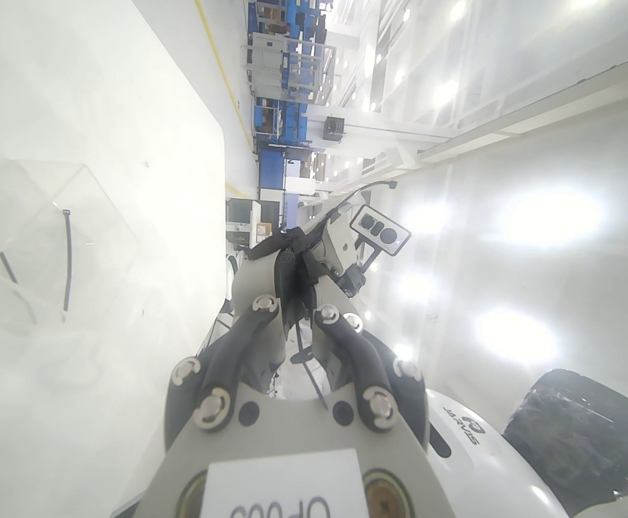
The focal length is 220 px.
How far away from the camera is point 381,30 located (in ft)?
14.99

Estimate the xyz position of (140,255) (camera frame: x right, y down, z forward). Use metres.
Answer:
(-0.225, -0.003, 0.304)

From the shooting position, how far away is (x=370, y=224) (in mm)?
257

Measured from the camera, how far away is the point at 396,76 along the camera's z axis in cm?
472.8

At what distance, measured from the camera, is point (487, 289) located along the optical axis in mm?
3693

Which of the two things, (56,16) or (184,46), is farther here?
(184,46)

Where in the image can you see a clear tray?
[97, 195]

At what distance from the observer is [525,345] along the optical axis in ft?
10.45

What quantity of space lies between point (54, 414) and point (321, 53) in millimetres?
5786

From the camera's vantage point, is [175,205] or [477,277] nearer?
[175,205]

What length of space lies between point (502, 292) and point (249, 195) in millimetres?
4964

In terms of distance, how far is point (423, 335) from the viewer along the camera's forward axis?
460.3cm

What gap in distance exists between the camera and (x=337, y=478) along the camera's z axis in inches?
1.99

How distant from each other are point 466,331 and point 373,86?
215.18 inches

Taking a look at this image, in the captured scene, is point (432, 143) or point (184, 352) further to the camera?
point (432, 143)

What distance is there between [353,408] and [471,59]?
579.8 cm

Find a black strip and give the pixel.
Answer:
(310,374)

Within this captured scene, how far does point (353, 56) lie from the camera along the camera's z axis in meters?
4.92

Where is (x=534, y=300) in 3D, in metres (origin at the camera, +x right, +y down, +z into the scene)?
(3.365, 0.622, 3.163)
